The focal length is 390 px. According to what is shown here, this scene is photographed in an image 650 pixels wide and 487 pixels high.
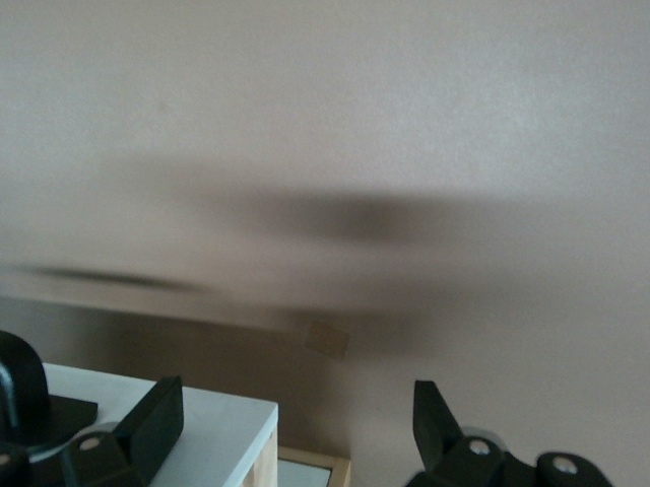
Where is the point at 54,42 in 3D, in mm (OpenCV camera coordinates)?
(-196, -145, 279)

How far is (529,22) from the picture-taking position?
0.21m

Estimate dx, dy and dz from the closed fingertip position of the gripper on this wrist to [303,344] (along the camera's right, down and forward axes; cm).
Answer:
(-0.7, 1.2, 11.8)

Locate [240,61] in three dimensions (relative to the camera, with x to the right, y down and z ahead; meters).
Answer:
(-0.056, -0.118, 0.251)

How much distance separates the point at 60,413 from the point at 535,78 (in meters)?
0.28

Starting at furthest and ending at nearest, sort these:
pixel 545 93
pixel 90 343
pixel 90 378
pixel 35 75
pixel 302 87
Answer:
pixel 90 343
pixel 35 75
pixel 302 87
pixel 545 93
pixel 90 378

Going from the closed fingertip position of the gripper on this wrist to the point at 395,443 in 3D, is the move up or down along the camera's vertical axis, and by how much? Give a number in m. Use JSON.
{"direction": "down", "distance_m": 0.084}

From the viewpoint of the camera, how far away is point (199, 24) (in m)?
0.25

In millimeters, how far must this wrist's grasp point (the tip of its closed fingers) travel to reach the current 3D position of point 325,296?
110

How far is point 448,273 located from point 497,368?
7.1 centimetres

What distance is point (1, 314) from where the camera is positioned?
0.34 meters

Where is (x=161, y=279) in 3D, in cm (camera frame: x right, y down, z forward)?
(-12.6, 2.6, 29.9)

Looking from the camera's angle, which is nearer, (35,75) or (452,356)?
(452,356)

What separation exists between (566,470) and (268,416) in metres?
0.11

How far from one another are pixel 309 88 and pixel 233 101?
2.07 inches

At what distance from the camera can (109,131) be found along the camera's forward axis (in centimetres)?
28.3

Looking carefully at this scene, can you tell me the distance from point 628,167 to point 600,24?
0.08 meters

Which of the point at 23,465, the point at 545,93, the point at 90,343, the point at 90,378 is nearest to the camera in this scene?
the point at 23,465

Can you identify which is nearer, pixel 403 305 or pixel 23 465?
pixel 23 465

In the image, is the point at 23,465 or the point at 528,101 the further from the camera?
the point at 528,101

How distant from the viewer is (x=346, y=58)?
0.24m

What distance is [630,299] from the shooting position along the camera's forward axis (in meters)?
0.23

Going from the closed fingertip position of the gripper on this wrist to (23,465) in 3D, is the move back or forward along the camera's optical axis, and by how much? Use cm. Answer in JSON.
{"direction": "back", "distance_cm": 6.3}

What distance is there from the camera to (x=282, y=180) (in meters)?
0.26

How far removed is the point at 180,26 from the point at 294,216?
0.476 ft

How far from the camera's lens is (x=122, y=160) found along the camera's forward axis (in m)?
0.29

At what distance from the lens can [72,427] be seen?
148 mm
